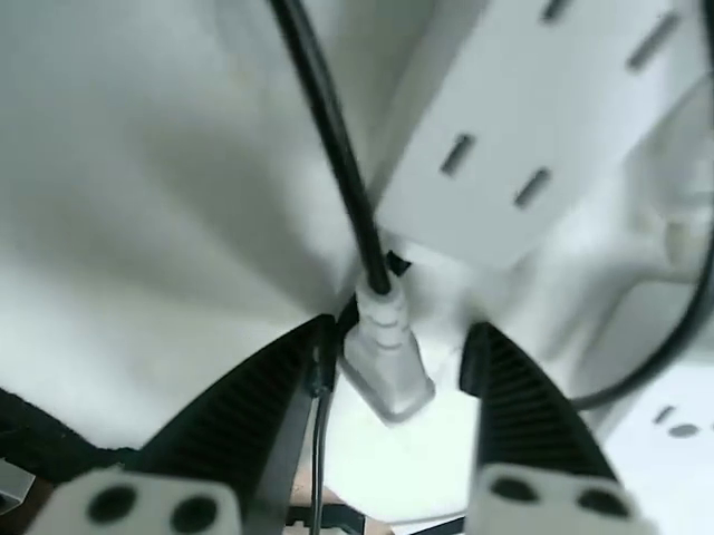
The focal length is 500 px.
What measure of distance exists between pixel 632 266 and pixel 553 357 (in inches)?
1.25

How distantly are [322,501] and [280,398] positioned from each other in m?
0.11

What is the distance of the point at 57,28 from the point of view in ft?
0.27

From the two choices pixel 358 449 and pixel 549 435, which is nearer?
pixel 549 435

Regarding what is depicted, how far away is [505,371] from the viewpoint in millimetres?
103

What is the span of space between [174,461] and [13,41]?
7.6 centimetres

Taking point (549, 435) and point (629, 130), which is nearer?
point (629, 130)

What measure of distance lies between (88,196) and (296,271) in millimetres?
46

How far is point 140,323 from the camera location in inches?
5.20

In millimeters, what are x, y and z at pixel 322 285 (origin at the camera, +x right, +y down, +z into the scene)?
(-10, 4, 116)

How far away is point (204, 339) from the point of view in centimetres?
13.4

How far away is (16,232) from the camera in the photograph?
115 millimetres

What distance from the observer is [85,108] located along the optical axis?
9.2 centimetres

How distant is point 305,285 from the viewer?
116 millimetres

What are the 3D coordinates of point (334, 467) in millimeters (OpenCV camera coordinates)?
(-12, 68, 173)

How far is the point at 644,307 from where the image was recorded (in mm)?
107

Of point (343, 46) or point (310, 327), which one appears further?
point (310, 327)

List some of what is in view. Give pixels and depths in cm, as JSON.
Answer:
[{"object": "white outlet strip", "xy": [524, 122], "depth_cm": 6.4}, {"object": "white two-prong plug", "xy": [385, 362], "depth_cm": 11.0}]
